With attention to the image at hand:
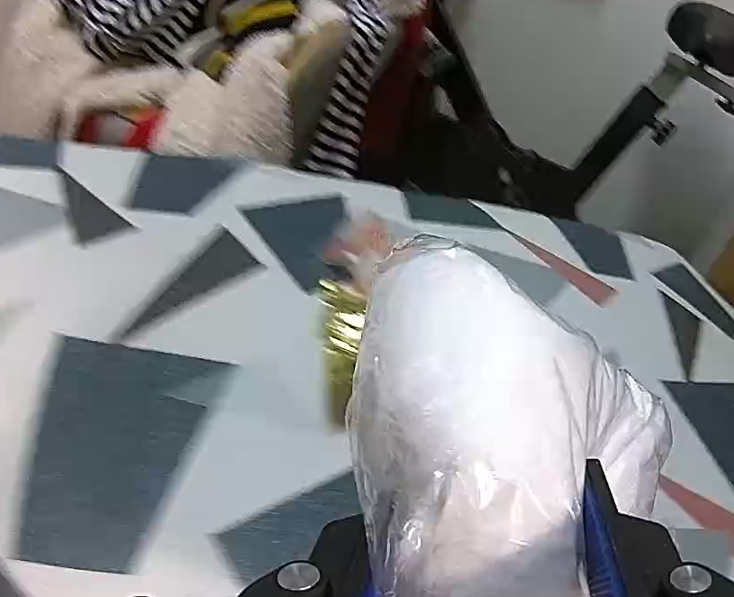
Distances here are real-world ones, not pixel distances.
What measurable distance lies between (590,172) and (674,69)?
0.862ft

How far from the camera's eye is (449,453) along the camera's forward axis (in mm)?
108

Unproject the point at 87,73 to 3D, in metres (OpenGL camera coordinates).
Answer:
(-0.428, 0.326, -0.698)

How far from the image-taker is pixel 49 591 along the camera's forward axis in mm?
192

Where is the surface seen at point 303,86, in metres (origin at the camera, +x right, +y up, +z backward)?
(-0.084, 0.253, -0.635)

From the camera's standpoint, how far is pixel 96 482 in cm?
24.3

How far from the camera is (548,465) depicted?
4.16 inches

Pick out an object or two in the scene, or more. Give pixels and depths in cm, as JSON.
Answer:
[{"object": "patterned table", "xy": [45, 416], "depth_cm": 26.2}]

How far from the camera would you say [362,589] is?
0.260 feet

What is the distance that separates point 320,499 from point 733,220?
1207 millimetres

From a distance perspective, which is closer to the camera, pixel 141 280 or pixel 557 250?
pixel 141 280

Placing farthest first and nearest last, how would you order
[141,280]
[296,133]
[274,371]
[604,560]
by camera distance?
1. [296,133]
2. [141,280]
3. [274,371]
4. [604,560]

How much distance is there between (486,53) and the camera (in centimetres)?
128.0

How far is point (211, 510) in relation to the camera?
0.249 meters

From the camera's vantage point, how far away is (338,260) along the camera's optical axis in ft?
1.368

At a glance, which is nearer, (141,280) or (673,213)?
(141,280)

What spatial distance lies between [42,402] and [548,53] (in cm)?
127.6

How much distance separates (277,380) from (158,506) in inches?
4.31
